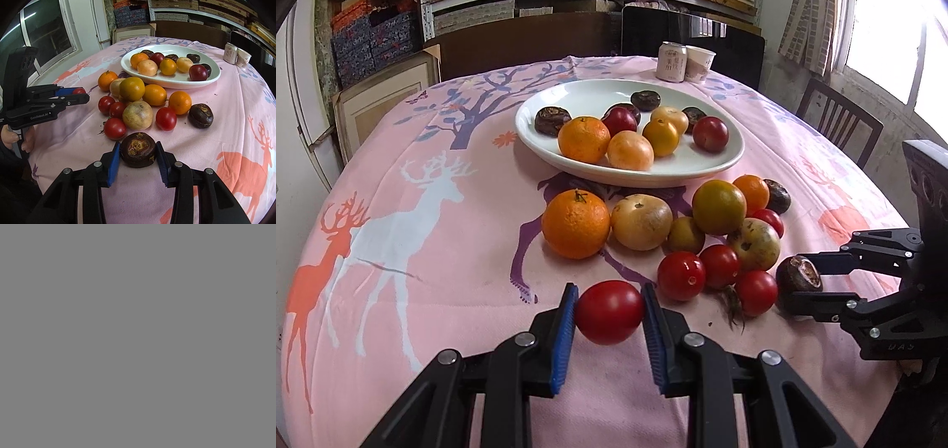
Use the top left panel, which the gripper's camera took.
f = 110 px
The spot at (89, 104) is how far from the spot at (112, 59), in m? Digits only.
0.233
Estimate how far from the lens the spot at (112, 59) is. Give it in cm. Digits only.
34.5
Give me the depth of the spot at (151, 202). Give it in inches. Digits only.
3.3
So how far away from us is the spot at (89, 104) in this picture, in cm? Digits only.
20.4
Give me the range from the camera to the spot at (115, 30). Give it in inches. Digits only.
44.6
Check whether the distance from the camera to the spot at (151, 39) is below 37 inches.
yes
